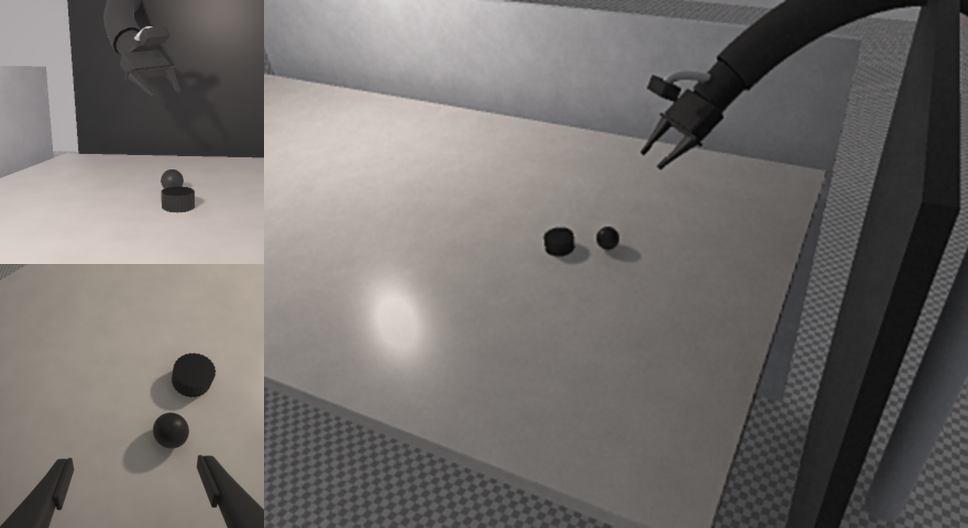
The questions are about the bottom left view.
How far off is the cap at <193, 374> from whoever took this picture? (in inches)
11.7in or so.

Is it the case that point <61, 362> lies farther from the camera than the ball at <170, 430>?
Yes.

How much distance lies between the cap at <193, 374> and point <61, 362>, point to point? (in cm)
approx 20.4cm

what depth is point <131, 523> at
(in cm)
About 24.9cm from the camera.

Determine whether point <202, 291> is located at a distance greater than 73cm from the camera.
No.

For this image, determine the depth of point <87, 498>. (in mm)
Point <87, 498> sits about 264mm away.

